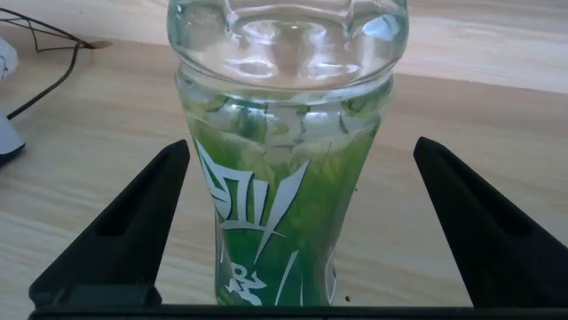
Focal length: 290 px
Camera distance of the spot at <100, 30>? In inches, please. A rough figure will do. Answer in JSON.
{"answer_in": 23}
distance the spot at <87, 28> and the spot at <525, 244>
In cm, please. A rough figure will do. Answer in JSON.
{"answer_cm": 74}
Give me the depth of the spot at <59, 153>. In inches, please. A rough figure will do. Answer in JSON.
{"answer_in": 12}
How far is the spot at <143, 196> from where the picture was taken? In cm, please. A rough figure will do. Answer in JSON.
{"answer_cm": 9}
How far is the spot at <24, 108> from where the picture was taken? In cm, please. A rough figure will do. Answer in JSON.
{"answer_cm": 36}
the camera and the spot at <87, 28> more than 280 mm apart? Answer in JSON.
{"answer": true}
